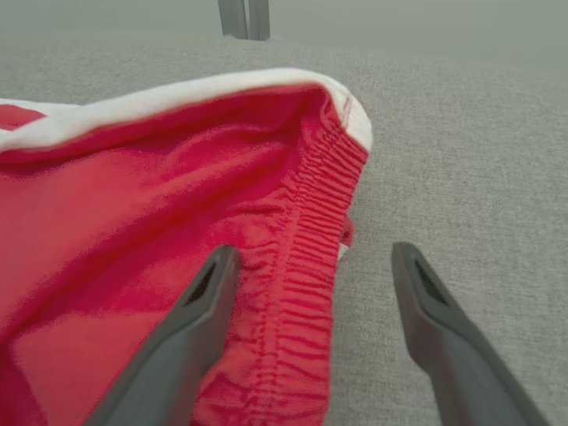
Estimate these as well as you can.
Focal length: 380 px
Which is closest to the camera between the gathered elastic waistband at (299, 256) and the point at (40, 54)?
gathered elastic waistband at (299, 256)

Which is closest to the camera between the point at (458, 176) and the point at (336, 192)?
point at (336, 192)

Which is closest to the camera between the point at (471, 63) and the point at (229, 15)?
point at (471, 63)

Which is closest to the camera between the point at (264, 9) and the point at (273, 118)?
point at (273, 118)

